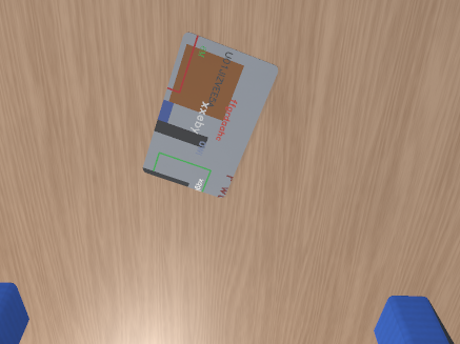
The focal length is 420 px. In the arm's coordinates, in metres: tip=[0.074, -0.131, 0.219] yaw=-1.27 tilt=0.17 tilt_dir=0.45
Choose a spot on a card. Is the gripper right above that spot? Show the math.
Card: at (207, 115)
Spot straight below the gripper: (216, 130)
Offset right in the picture ≈ -0.006 m
Offset up in the picture ≈ 0.009 m
Picture right, in the arm's axes = (cos(yaw), sin(yaw)) = (cos(-1.27), sin(-1.27)) = (0.296, -0.955)
Picture up, in the arm's axes = (-sin(yaw), cos(yaw)) = (0.955, 0.296)
Move = offset right × picture right + offset up × picture up = -0.006 × (0.296, -0.955) + 0.009 × (0.955, 0.296) = (0.007, 0.008) m
Target = tip + move = (0.074, -0.131) + (0.007, 0.008) = (0.081, -0.123) m
Length of the move = √(0.007² + 0.008²) = 0.011 m
Lined up (within 0.02 m)? 0.011 < 0.02, so yes
